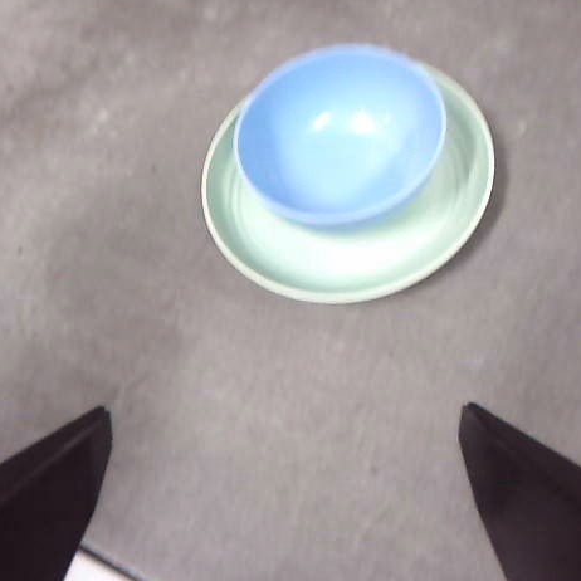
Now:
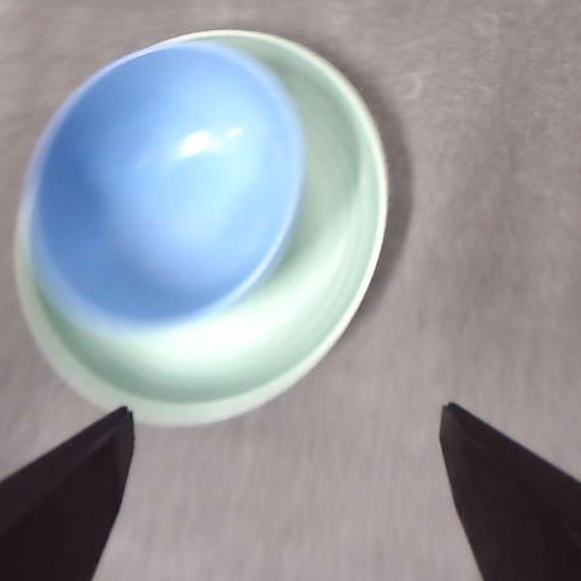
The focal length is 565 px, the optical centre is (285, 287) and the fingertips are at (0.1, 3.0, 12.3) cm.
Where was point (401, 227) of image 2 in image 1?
[493, 216]
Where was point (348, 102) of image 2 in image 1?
[477, 119]
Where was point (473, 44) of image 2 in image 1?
[566, 110]
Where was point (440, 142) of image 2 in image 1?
[532, 166]
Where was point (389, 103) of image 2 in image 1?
[499, 135]
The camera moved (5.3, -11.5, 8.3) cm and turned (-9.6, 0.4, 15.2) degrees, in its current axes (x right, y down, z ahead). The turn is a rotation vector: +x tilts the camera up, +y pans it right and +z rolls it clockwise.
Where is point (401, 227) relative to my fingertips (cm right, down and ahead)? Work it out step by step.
Same point in image 1: (493, 216)
Lens distortion: small
Corrected for the turn = (493, 216) rotated by (9.6, -0.4, -15.2) degrees = (458, 63)
Shift in y = 63 - 227 = -164 px
Pixels from centre = 63 - 287 = -224 px
Depth = (focal length × move down - pixels from centre × move ahead) / shift = (565 × (-11.5) - (-224) × 8.3) / (-164) = (-6497.5 - (-1859.2)) / (-164) = -4638.3 / (-164) = 28.3 cm
Right of the camera = (x - centre x) × depth / focal length = (401 - 285) × 28.3 / 565 = 5.8 cm
Down from the camera = (y - centre y) × depth / focal length = (227 - 287) × 28.3 / 565 = -3.0 cm
Offset = (right, down, depth) - fingertips = (5.8, -3.0, 28.3) - (0.1, 3.0, 12.3) = (5.7, -6.0, 16.0) cm
Is that point where the fingertips would close? no
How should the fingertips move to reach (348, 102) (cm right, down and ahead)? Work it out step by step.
Same point in image 1: (477, 119)
Lens distortion: small
Corrected for the turn = (477, 119) rotated by (9.6, -0.4, -15.2) degrees = (419, -38)
Shift in y = -38 - 102 = -140 px
Pixels from centre = -38 - 287 = -325 px
Depth = (focal length × move down - pixels from centre × move ahead) / shift = (565 × (-11.5) - (-325) × 8.3) / (-140) = (-6497.5 - (-2697.5)) / (-140) = -3800 / (-140) = 27.1 cm
Right of the camera = (x - centre x) × depth / focal length = (348 - 285) × 27.1 / 565 = 3.0 cm
Down from the camera = (y - centre y) × depth / focal length = (102 - 287) × 27.1 / 565 = -8.9 cm
Offset = (right, down, depth) - fingertips = (3.0, -8.9, 27.1) - (0.1, 3.0, 12.3) = (2.9, -11.9, 14.8) cm
Is that point where the fingertips would close? no
